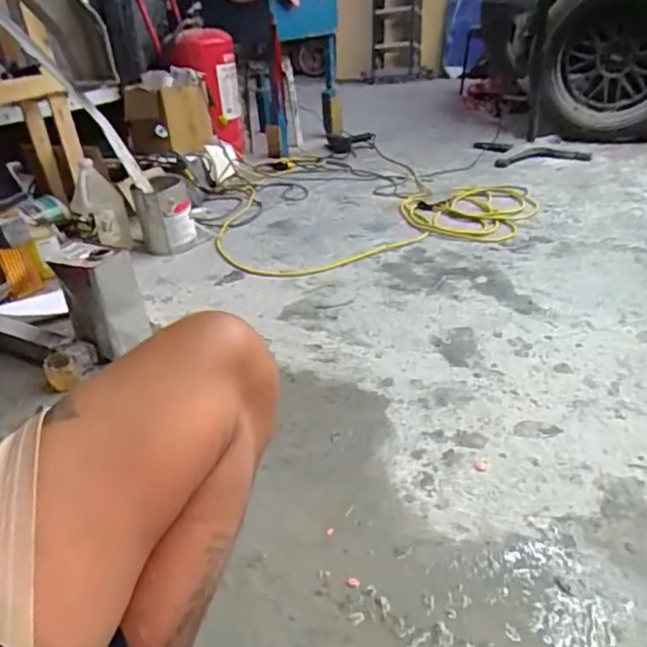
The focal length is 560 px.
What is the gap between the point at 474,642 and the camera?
637mm

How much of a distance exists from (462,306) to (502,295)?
0.340 ft

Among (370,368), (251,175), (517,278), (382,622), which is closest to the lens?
(382,622)

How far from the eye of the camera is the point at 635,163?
2.256 meters

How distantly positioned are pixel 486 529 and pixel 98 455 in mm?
570

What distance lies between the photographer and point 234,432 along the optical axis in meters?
0.440

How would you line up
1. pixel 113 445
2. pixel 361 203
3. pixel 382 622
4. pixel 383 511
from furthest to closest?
pixel 361 203 > pixel 383 511 > pixel 382 622 > pixel 113 445

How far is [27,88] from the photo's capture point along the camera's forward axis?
1706 millimetres

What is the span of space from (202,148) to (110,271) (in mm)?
1282

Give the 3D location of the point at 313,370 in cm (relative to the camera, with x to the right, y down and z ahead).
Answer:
(-2.0, 9.5, 114.0)

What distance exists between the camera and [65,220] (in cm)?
172.7

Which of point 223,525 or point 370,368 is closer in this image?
point 223,525

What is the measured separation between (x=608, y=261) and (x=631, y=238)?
213 millimetres

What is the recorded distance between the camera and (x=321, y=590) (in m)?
0.712

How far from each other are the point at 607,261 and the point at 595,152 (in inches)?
42.65

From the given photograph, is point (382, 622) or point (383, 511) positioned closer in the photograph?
point (382, 622)

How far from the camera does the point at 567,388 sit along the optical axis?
40.25 inches

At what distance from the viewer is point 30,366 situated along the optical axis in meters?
1.202

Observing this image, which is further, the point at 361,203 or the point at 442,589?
the point at 361,203

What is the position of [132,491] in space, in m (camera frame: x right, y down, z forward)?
(-0.138, 0.121, 0.406)

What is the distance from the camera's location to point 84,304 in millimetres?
1157

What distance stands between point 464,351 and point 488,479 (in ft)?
1.185

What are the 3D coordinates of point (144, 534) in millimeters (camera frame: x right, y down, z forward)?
(-130, 154, 411)
